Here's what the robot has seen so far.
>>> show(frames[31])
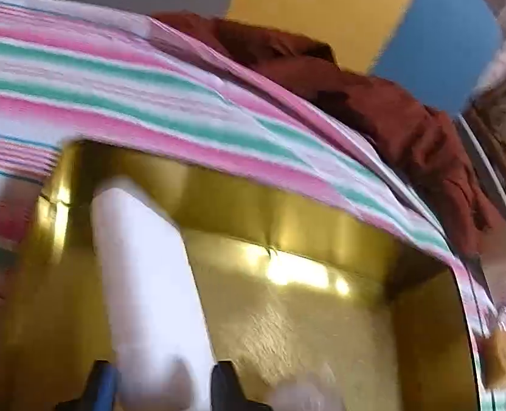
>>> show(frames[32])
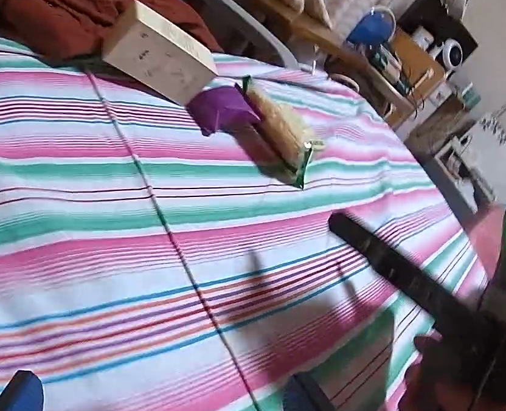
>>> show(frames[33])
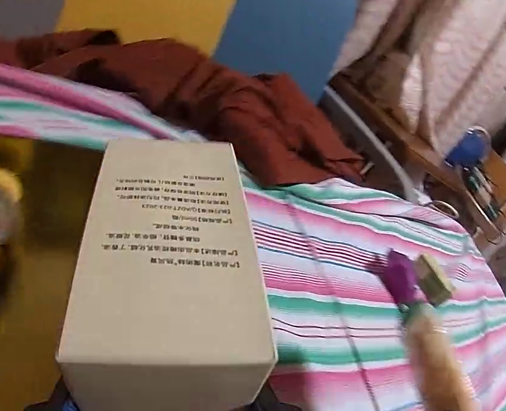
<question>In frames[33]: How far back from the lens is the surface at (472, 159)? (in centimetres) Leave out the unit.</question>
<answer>193.1</answer>
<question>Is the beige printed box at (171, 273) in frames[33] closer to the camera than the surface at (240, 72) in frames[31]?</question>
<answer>Yes</answer>
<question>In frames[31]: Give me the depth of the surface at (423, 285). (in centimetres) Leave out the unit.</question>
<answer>26.5</answer>
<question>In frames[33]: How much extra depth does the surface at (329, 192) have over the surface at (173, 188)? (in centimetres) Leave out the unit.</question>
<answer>32.7</answer>
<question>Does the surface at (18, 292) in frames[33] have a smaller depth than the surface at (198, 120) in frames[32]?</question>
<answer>Yes</answer>
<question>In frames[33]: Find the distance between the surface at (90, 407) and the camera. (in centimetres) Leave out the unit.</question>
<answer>7.9</answer>
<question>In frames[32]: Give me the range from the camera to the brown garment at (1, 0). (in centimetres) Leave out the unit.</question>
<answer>24.6</answer>
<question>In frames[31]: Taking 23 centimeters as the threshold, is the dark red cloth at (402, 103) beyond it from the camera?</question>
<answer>Yes</answer>
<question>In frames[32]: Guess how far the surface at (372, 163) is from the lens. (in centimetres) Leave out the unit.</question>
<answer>58.9</answer>
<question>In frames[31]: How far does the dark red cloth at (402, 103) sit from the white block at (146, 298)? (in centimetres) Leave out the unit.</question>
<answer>39.7</answer>
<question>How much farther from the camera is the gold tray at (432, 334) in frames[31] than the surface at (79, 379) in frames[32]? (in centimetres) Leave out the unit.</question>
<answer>10.4</answer>
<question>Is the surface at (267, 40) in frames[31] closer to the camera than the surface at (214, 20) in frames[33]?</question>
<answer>Yes</answer>
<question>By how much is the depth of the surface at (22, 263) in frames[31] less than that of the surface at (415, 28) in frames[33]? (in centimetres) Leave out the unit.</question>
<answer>108.2</answer>
